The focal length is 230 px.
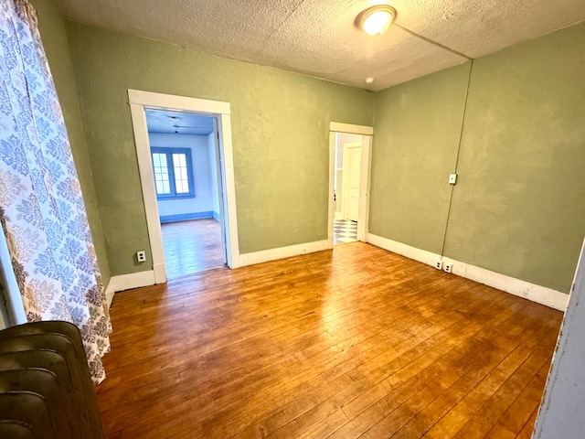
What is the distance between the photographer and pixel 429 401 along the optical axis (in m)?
1.35

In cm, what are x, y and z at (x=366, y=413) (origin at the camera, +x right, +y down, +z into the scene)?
(40, 107, 128)

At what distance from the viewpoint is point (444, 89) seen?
291 cm

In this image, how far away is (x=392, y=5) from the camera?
179 cm

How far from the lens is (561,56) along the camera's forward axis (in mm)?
2062

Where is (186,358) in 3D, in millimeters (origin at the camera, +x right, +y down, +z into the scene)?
(-760, 988, 1661)

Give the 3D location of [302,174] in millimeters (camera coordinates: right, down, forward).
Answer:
(142, -669, 3441)

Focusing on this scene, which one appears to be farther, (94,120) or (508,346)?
(94,120)

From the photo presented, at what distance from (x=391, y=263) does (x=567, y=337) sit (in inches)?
113

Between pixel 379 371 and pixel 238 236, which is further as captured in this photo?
pixel 238 236

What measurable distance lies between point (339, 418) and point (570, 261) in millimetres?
2567

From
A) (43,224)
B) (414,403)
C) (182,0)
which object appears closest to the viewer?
(43,224)

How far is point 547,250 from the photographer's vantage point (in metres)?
2.27

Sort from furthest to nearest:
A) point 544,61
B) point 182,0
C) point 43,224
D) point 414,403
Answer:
point 544,61, point 182,0, point 414,403, point 43,224

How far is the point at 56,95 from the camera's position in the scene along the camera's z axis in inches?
56.4

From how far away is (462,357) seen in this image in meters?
1.67

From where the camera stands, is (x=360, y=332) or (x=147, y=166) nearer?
(x=360, y=332)

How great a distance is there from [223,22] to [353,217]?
4933 millimetres

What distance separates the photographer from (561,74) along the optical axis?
2074 mm

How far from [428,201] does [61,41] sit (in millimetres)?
4175

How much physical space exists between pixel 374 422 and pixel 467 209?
261 centimetres

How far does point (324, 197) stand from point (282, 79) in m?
1.74

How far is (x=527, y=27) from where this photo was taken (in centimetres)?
205
